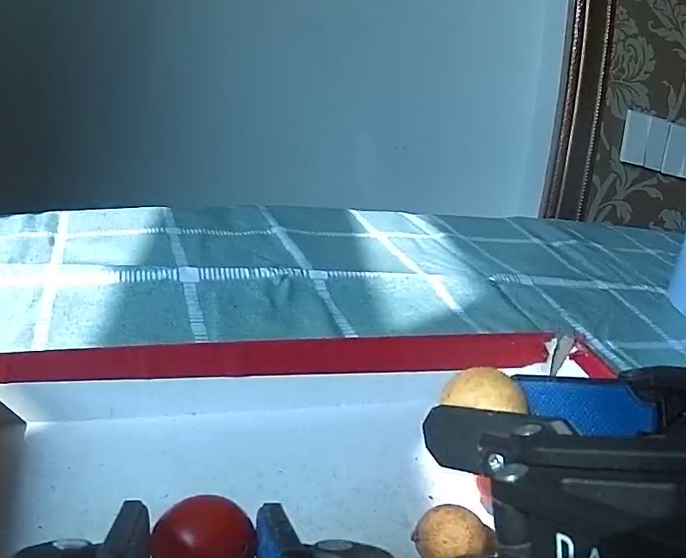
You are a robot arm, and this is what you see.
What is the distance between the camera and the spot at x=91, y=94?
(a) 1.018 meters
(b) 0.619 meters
(a) 1.018 meters
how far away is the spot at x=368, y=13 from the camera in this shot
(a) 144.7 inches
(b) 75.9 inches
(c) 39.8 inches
(c) 39.8 inches
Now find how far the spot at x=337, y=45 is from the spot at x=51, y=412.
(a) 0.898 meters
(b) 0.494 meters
(a) 0.898 meters
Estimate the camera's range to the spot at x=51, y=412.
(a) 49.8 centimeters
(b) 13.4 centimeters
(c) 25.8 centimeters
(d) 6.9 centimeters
(c) 25.8 centimeters
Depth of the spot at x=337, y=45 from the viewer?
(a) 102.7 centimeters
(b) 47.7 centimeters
(a) 102.7 centimeters
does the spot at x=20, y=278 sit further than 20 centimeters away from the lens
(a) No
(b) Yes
(b) Yes
